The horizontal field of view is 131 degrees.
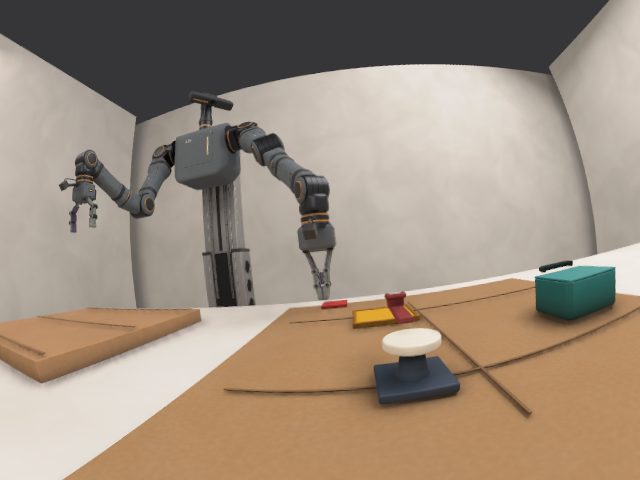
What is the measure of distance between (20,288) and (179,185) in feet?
5.42

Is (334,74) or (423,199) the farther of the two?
(334,74)

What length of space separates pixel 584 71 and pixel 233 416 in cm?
314.7

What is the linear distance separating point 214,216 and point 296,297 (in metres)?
1.12

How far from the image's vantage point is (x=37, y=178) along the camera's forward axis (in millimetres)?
1191

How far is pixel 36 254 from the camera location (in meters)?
1.18

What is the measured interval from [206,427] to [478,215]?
2.32 metres

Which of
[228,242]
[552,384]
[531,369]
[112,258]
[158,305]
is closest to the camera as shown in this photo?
[552,384]

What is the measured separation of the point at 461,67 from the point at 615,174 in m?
1.72

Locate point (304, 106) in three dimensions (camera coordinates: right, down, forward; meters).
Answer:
(-0.133, -1.148, 2.218)

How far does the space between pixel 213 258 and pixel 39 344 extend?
0.98 meters

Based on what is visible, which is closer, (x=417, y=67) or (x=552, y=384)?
(x=552, y=384)

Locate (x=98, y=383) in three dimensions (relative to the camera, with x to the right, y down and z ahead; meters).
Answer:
(-0.238, 0.154, 0.206)

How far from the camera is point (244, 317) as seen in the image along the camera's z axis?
583 mm

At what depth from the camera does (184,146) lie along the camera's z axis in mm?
1049

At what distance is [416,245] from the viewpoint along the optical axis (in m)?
2.06

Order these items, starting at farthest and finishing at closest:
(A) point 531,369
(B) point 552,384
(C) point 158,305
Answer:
(C) point 158,305, (A) point 531,369, (B) point 552,384

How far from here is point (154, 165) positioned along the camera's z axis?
1.05m

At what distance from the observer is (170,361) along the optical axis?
0.30 meters

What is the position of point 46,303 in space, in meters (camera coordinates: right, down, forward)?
(-1.850, 0.430, 1.211)

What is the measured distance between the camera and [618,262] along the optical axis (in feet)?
1.37

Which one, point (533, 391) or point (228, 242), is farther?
point (228, 242)

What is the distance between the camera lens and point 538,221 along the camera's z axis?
192.5 cm
